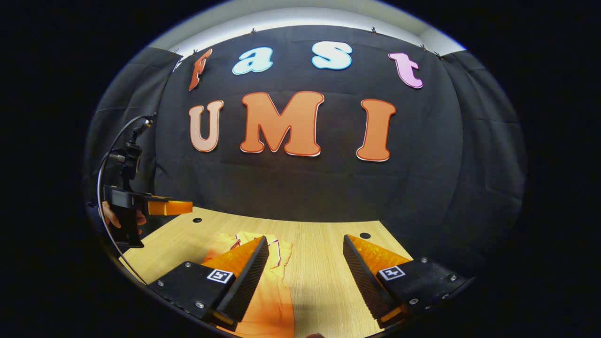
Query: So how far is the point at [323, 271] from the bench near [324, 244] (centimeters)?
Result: Roughly 15.8 centimeters
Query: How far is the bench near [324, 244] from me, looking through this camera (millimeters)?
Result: Roughly 516 millimeters
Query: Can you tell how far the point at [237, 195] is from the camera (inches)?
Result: Roughly 27.2 inches
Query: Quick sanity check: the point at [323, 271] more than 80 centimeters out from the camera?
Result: No
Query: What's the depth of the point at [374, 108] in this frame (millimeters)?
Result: Roughly 512 millimeters
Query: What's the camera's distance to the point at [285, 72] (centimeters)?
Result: Roughly 52.2 centimeters
